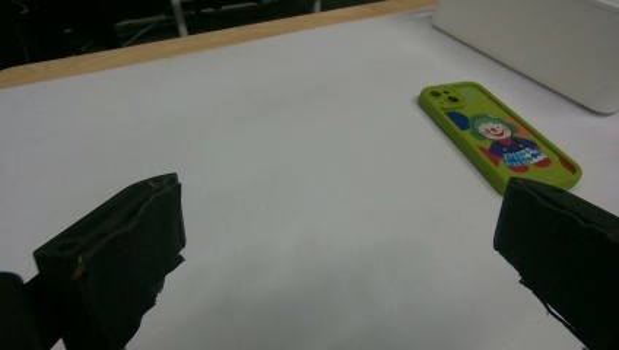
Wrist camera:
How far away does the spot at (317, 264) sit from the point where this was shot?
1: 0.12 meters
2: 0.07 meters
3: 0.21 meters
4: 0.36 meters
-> 3
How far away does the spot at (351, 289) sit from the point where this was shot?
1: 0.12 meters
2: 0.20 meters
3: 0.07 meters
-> 2
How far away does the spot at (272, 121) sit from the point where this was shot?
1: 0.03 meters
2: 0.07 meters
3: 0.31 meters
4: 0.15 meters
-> 3
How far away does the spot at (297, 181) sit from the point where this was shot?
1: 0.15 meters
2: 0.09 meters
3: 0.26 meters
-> 3
